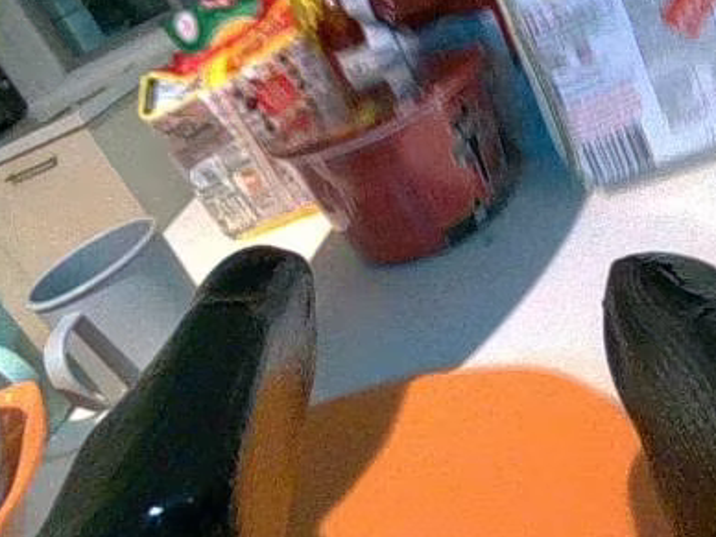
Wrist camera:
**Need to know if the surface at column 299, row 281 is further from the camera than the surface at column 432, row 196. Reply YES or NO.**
NO.

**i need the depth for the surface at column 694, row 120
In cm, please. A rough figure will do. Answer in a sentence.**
The range from the camera to the surface at column 694, row 120 is 33cm.

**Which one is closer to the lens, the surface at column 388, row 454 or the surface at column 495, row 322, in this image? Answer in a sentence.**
Between the surface at column 388, row 454 and the surface at column 495, row 322, the one closer to the camera is the surface at column 388, row 454.

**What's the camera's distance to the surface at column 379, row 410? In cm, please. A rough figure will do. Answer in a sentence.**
The camera is separated from the surface at column 379, row 410 by 29cm.

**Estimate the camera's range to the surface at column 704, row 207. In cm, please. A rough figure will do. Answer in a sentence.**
The surface at column 704, row 207 has a depth from the camera of 32cm.

